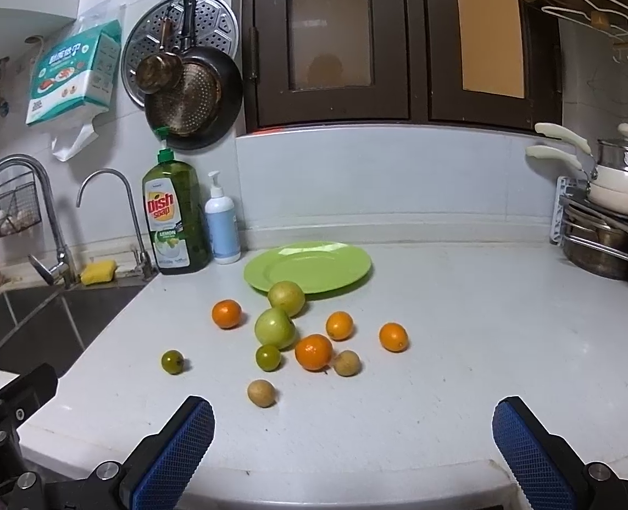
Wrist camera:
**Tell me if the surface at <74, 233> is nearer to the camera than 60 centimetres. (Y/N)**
N

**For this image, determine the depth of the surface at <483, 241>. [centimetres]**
69.8 centimetres

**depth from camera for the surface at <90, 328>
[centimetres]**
62.7 centimetres

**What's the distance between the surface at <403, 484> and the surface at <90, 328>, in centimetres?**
70.8 centimetres

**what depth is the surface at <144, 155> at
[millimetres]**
703 millimetres

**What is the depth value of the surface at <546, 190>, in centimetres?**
65.2 centimetres

